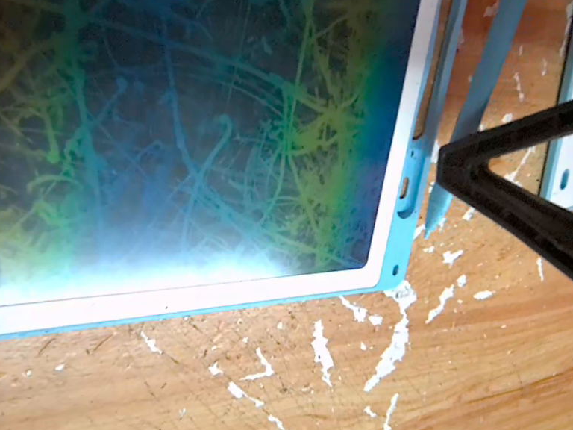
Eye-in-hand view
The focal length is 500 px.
How far does the camera sit from the stylus at (509, 10)? [inches] Around 8.8 inches.
What's the camera depth reading for the spot at (380, 150)? [inches] Around 8.2 inches.
Tell me the distance between the spot at (273, 408) and the stylus at (509, 10). [inches] Around 7.5 inches.
